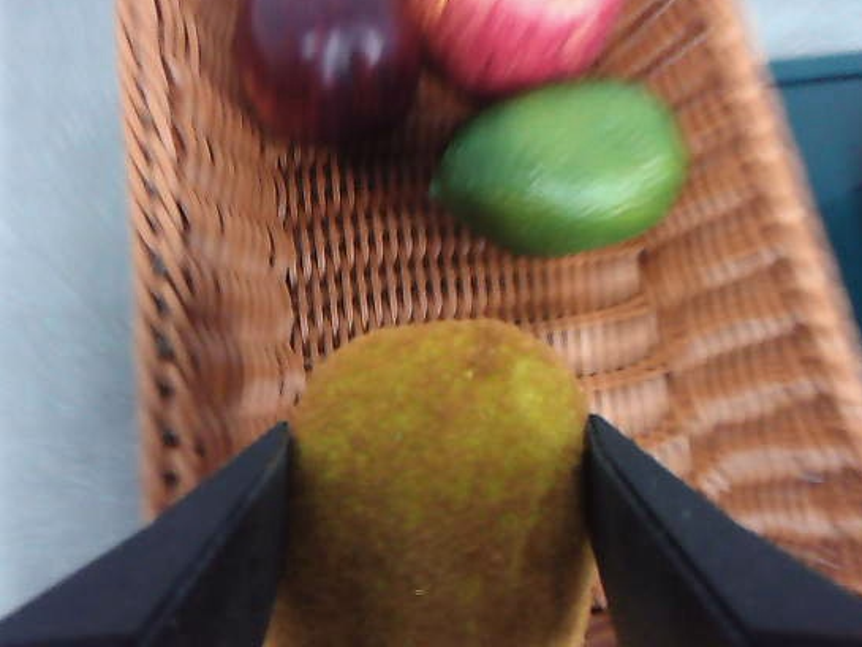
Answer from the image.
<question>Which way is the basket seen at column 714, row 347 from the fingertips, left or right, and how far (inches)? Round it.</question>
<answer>It comes to 3 inches to the right.</answer>
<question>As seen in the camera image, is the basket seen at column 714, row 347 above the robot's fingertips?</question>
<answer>Yes.</answer>
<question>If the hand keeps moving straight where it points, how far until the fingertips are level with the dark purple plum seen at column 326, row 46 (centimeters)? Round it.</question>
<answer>Close to 12 centimeters.</answer>
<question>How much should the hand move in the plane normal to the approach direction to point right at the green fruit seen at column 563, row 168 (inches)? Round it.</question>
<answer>Move 1 inch to the right and 1 inch up.</answer>
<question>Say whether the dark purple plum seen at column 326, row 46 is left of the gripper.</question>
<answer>Yes.</answer>
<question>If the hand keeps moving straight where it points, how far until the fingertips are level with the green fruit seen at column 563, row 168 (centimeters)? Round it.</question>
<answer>11 centimeters forward.</answer>
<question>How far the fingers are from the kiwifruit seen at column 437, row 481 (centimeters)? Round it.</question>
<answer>Roughly 2 centimeters.</answer>
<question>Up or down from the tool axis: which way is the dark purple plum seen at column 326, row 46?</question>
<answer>Move up.</answer>
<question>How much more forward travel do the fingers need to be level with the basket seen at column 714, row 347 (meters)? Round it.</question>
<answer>That'd be 0.11 meters.</answer>
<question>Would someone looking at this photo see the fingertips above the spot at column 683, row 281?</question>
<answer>No.</answer>
